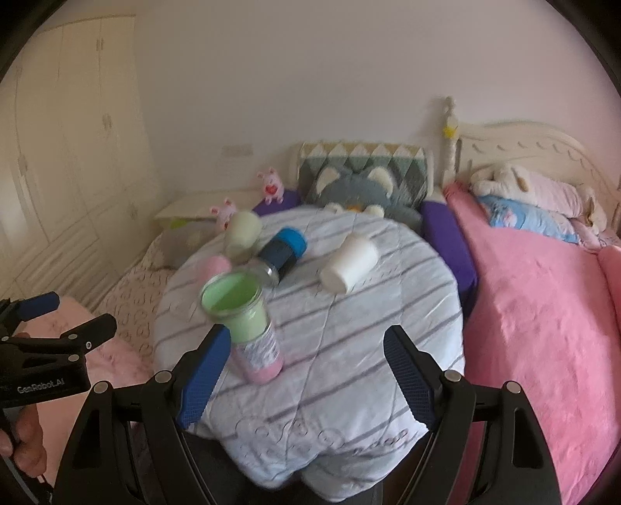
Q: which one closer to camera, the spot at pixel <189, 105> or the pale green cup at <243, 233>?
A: the pale green cup at <243, 233>
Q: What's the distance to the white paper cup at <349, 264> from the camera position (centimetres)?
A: 36.3 centimetres
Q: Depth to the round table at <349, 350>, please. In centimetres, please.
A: 29.4 centimetres
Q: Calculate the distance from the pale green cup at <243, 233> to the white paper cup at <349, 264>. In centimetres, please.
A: 22.8 centimetres
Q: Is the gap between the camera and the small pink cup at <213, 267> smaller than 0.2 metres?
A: no
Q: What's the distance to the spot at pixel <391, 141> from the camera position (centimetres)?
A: 112.1 centimetres
